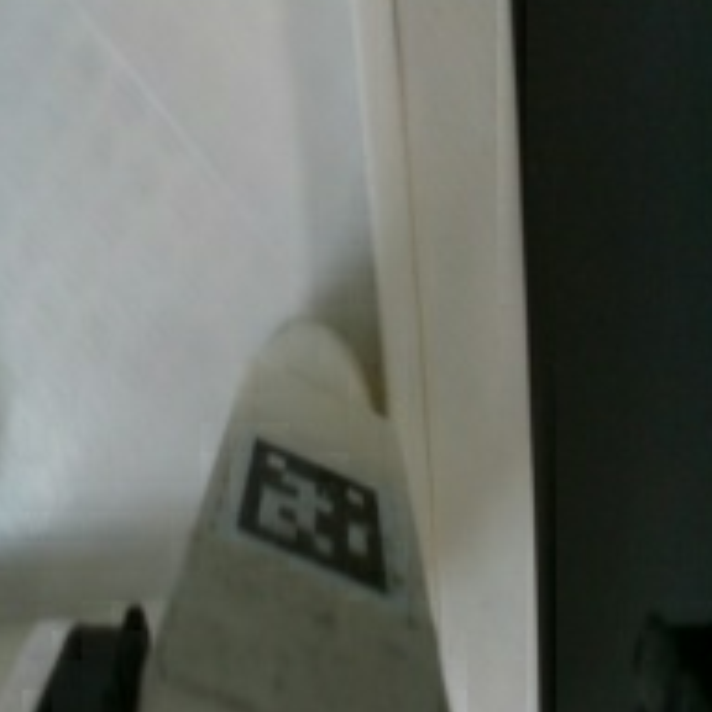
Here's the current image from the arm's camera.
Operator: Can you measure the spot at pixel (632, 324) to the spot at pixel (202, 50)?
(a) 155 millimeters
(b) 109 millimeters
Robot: b
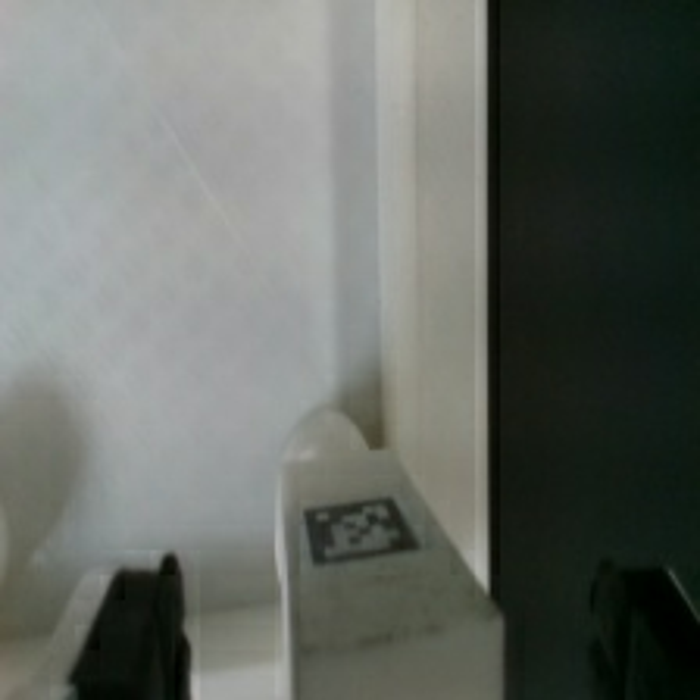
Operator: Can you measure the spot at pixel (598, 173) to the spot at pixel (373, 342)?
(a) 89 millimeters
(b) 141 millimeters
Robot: a
